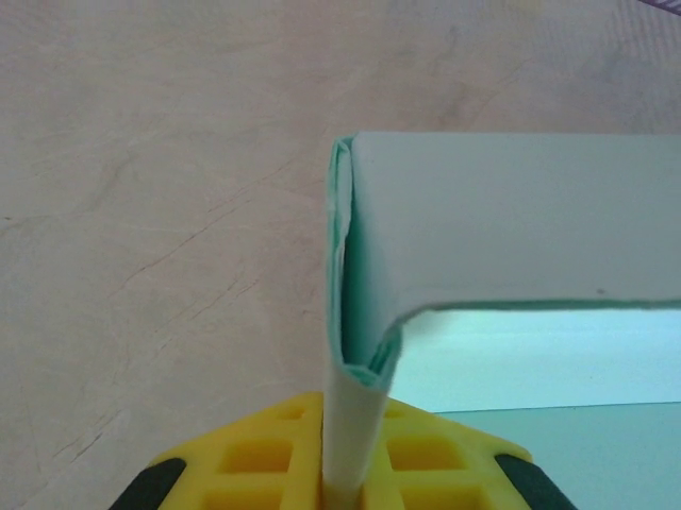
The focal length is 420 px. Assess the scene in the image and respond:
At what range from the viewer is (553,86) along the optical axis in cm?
29.7

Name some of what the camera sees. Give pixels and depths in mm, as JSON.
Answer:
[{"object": "paper box", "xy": [511, 213], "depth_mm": 53}]

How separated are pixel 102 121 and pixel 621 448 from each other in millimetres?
268

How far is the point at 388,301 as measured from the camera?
45 mm

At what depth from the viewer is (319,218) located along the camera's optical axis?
0.631 ft

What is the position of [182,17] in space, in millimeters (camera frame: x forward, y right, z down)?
(311, -114, -180)

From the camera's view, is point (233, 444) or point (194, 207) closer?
point (233, 444)

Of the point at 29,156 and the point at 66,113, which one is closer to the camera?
the point at 29,156

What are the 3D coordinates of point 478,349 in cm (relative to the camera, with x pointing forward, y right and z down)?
(10.9, 3.8, 2.4)

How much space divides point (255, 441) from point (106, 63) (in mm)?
276

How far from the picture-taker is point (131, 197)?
0.190 meters

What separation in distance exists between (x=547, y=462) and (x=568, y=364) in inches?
1.30

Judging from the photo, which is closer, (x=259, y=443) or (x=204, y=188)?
(x=259, y=443)

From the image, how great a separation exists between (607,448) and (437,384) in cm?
5.9

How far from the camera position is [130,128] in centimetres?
22.1

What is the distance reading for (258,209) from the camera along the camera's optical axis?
0.192 metres

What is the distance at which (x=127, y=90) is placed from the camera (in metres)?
0.243

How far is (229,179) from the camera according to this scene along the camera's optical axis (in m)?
0.204
